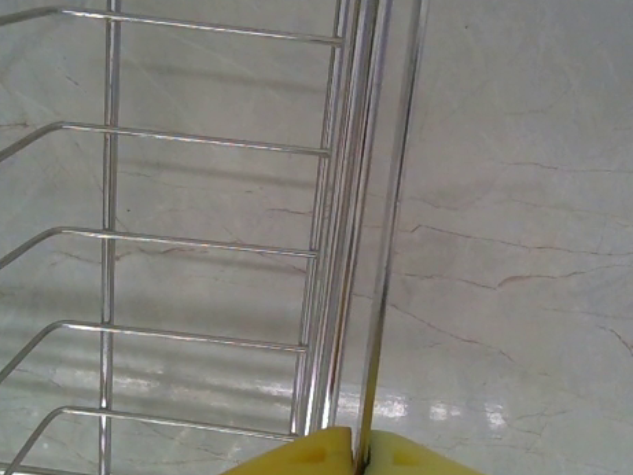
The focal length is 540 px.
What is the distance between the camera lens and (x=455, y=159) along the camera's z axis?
17.4 centimetres

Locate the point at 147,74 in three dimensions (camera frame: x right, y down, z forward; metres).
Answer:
(-0.055, -0.053, 0.180)

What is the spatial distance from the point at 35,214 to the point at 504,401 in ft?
0.589

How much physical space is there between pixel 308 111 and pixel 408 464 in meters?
0.126

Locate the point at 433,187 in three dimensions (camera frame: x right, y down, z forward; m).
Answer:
(0.039, -0.016, 0.177)

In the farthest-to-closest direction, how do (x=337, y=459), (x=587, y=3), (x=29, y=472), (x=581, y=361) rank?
(x=29, y=472) → (x=581, y=361) → (x=587, y=3) → (x=337, y=459)

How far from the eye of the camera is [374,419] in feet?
0.638

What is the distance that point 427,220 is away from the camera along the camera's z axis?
0.179m

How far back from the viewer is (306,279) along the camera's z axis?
0.616 feet

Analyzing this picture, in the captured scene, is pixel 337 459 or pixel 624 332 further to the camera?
pixel 624 332

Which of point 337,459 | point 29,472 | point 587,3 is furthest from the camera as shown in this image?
point 29,472

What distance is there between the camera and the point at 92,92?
18.3cm

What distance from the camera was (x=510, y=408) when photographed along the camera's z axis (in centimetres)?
18.9

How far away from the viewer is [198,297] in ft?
0.636

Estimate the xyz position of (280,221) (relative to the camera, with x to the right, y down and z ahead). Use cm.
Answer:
(-1.2, -0.5, 18.5)

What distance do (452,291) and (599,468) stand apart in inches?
3.46

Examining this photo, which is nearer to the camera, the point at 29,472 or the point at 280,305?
the point at 280,305

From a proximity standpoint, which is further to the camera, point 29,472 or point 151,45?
point 29,472

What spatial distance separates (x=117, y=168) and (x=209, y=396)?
88 millimetres

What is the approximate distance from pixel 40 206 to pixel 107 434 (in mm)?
90

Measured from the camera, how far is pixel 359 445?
0.079m

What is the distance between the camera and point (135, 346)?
0.201 meters
